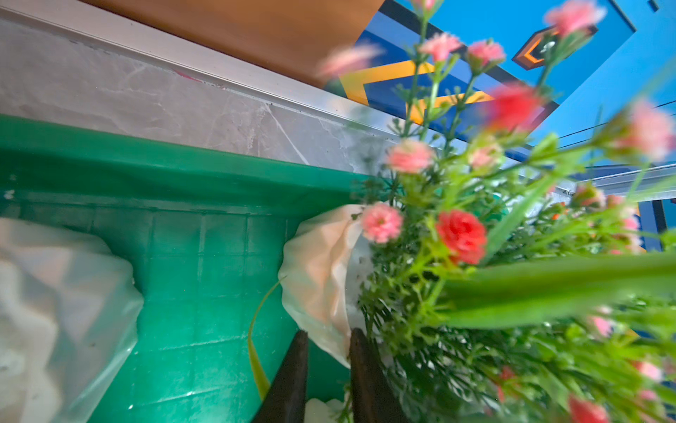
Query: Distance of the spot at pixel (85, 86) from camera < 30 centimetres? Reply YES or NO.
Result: YES
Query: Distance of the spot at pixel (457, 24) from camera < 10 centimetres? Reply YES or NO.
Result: NO
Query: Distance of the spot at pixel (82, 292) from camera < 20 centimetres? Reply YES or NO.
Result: YES
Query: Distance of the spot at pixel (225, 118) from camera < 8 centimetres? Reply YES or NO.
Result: NO
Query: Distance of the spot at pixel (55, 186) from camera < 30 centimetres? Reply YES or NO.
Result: YES
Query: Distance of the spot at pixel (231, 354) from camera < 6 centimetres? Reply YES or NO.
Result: NO
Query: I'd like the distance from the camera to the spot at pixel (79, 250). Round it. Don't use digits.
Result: Ten centimetres
